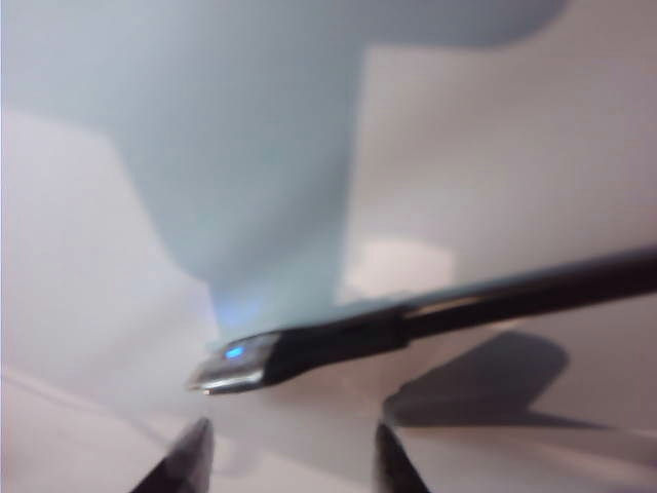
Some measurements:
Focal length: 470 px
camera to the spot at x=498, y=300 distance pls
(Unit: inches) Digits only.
2.9

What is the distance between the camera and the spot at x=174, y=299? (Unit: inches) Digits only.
3.7

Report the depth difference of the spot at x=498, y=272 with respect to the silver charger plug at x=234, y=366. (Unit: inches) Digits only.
-1.1

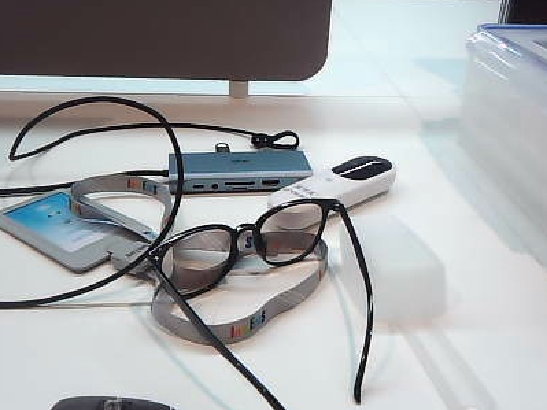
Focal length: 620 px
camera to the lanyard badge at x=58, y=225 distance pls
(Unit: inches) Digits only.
17.6

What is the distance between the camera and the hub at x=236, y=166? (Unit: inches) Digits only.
20.6

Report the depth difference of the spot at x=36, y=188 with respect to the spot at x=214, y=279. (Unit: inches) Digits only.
4.1

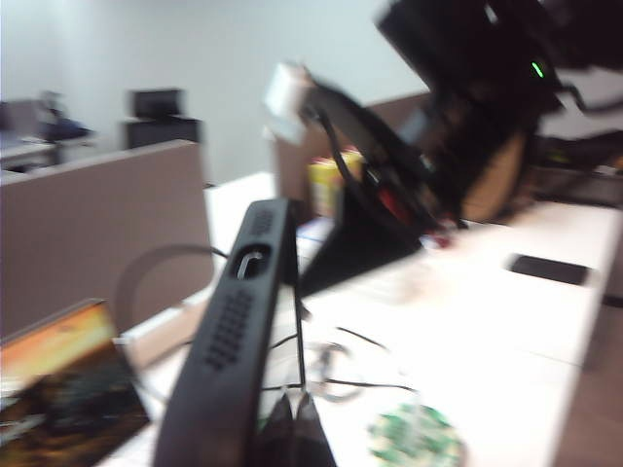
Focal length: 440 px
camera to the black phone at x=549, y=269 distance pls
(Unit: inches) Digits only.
37.8

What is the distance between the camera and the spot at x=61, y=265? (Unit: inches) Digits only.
27.8

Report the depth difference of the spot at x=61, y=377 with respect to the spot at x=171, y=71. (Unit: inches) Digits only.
-111.9

